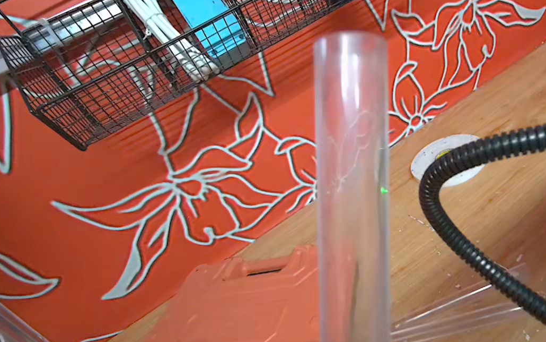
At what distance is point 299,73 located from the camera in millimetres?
629

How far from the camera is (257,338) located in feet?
1.25

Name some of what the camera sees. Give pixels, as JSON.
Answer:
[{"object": "clear test tube", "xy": [351, 203]}]

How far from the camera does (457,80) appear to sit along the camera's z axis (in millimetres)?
688

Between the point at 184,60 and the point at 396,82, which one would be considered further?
the point at 396,82

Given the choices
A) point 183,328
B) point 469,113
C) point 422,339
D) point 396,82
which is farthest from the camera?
point 396,82

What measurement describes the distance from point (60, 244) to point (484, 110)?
0.72 m

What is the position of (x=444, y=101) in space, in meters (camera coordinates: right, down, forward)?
(0.363, -0.139, 0.697)

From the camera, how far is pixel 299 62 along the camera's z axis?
624mm

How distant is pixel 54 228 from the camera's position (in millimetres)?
630

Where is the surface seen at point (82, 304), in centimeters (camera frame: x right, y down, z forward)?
(-29.2, 20.1, 67.1)

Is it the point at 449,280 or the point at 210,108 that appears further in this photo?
the point at 210,108

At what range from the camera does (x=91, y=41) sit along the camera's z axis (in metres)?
0.56

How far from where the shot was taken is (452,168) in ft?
0.38

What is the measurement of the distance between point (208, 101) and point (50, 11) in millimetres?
210

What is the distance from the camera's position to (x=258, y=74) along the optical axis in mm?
618

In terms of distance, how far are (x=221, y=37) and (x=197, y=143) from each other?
226mm

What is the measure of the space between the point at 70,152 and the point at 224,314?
33.1 cm
